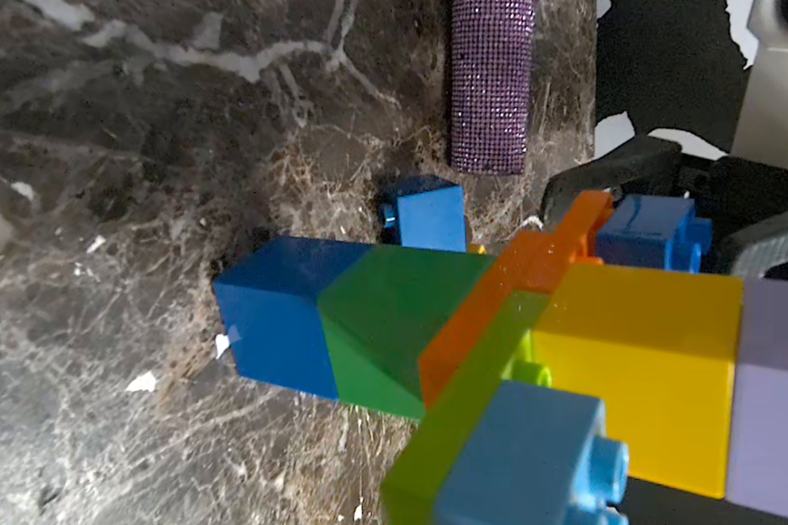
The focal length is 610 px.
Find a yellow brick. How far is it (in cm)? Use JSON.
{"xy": [634, 330], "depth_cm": 12.7}
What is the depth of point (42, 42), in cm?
13.1
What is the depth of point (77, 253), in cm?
14.2
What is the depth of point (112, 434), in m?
0.153
